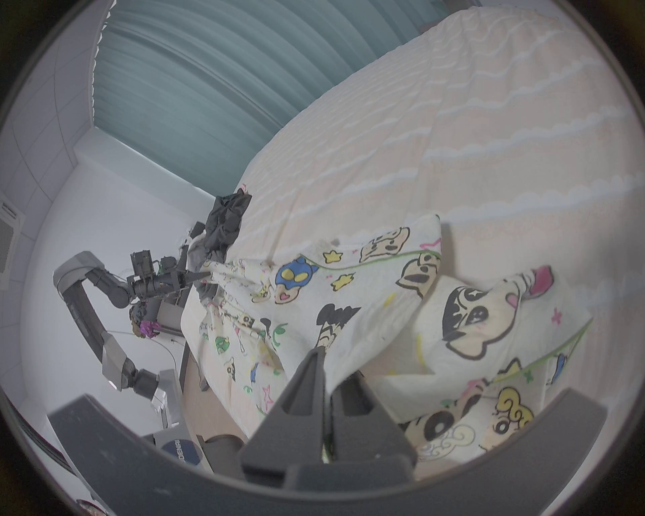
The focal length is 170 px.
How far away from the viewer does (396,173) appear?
0.188 metres

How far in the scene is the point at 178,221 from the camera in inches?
76.94

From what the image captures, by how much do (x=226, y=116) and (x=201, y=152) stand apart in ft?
2.040

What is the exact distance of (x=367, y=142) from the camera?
0.856ft

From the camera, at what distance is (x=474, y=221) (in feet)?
0.364

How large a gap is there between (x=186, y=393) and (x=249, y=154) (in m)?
3.099

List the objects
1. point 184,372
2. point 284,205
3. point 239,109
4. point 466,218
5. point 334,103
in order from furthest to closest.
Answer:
point 184,372, point 239,109, point 334,103, point 284,205, point 466,218

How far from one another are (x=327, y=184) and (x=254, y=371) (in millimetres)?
293

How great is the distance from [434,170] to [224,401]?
498 millimetres

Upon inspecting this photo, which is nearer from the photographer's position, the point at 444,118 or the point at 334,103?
the point at 444,118

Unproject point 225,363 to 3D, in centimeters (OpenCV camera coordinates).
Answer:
(-16.1, 17.6, 24.2)

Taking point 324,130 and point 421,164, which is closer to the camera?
point 421,164

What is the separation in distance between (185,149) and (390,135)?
2389 millimetres

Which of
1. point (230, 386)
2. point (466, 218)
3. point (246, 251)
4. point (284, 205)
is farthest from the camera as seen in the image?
point (246, 251)

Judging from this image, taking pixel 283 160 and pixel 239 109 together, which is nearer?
pixel 283 160

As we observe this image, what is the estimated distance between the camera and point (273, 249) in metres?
0.321

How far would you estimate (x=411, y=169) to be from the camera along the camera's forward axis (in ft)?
0.571

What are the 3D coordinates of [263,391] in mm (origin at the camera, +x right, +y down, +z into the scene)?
(-62, 142, 151)

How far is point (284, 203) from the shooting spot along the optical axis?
37.8 cm

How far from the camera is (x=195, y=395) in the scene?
140.6 centimetres

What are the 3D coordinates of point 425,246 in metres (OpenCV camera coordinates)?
(0.067, -0.007, 0.103)

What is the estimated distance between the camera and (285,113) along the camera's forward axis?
119.8 centimetres

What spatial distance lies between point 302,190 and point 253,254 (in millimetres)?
179
